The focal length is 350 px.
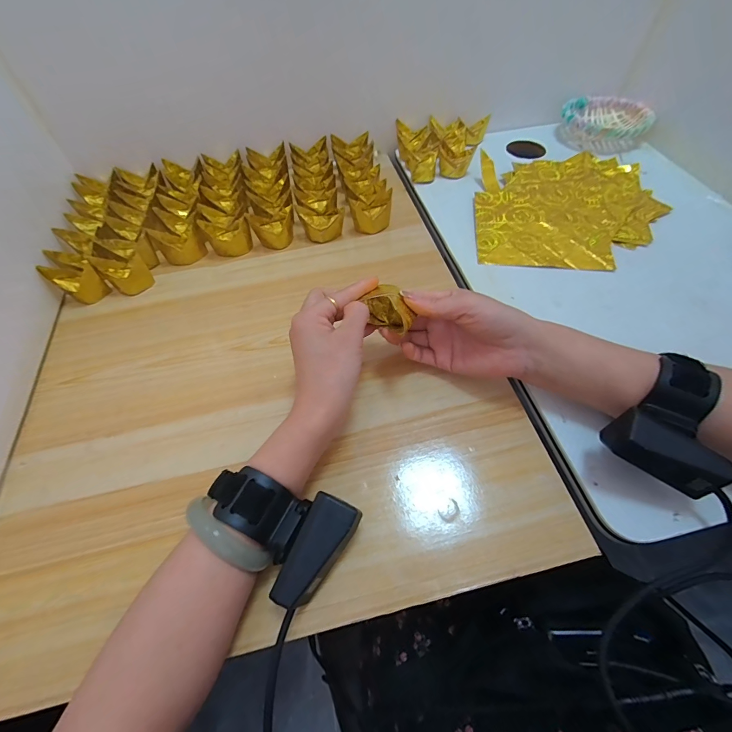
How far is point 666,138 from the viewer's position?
0.533m

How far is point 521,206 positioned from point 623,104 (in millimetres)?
323

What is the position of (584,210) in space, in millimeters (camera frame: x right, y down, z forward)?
(272, -194, 435)

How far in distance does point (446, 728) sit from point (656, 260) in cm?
51.1

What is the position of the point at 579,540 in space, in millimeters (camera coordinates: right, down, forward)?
(152, 124, 249)

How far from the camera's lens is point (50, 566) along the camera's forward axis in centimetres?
26.2

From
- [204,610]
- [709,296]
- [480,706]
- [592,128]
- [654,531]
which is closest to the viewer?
[204,610]

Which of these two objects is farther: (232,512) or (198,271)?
(198,271)

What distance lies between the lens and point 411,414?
314 mm

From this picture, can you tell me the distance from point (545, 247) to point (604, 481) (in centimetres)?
27.1

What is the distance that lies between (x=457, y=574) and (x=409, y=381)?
15.9cm

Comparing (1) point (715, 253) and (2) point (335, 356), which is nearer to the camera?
(2) point (335, 356)

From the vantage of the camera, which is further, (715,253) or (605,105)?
(605,105)

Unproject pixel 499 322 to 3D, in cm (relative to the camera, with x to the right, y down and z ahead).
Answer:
(10.3, -3.4, 27.0)

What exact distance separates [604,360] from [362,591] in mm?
245

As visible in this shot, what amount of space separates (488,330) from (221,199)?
0.413 m

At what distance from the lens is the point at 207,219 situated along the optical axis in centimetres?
44.8

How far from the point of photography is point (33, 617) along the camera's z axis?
0.805 feet

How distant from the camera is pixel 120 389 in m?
0.345

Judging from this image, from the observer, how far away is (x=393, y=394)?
1.071ft

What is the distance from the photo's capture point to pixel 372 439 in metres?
0.302

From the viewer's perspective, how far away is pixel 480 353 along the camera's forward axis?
0.966 ft

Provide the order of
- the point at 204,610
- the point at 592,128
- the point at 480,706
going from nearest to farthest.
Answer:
the point at 204,610 < the point at 480,706 < the point at 592,128
